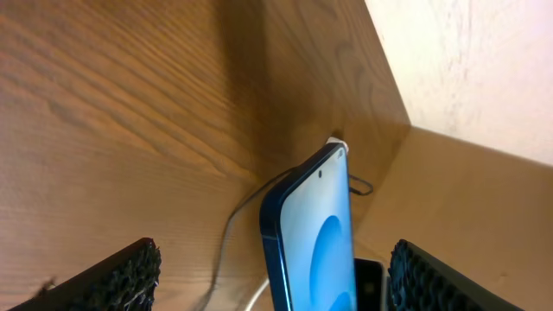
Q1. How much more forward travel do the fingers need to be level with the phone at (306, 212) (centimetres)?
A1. The phone at (306, 212): 1.5 centimetres.

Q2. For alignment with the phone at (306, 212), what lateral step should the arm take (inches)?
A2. Roughly 0.4 inches to the right.

